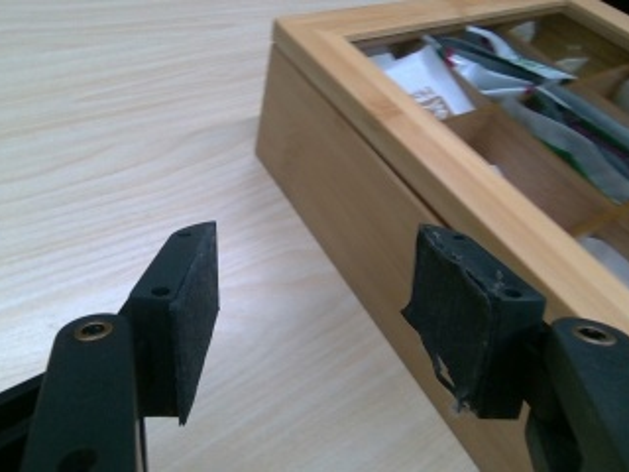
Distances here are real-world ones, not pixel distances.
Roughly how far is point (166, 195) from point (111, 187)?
3.0cm

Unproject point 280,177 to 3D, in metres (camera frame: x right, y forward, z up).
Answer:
(-0.020, 0.246, 0.034)

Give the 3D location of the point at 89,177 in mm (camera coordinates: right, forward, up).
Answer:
(-125, 226, 32)

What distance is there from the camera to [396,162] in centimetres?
16.4

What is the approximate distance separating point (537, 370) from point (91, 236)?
199 mm

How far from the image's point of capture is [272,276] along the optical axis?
21.4 centimetres

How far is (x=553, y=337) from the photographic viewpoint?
7.0 cm

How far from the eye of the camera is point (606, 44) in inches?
10.99

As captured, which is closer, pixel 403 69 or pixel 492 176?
pixel 492 176

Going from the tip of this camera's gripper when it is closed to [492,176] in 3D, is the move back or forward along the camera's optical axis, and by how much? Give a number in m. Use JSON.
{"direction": "forward", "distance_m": 0.043}

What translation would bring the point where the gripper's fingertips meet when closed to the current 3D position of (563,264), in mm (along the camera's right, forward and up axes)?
(74, 22, -2)

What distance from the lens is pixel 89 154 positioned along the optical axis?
23.5 cm

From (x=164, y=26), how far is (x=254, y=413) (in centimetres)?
30.4

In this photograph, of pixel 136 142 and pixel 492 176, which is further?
pixel 136 142

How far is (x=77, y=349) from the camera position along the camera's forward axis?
0.199 feet

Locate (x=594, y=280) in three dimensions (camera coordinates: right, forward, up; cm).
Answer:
(8.3, 13.3, -1.3)

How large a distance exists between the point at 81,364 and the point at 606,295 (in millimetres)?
138

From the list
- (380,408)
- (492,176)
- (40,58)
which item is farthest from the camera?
(40,58)

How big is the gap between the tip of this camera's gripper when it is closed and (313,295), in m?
0.102

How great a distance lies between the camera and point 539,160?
0.663 ft

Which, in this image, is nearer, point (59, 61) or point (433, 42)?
point (433, 42)

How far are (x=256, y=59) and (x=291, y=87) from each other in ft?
0.464

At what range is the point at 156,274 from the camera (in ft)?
0.252

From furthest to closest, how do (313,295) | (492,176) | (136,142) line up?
(136,142), (313,295), (492,176)

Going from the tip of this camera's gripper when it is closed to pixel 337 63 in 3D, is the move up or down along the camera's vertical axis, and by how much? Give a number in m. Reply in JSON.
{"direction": "up", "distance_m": 0.081}

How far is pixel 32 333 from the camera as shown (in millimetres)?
171

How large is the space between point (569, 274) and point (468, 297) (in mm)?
70
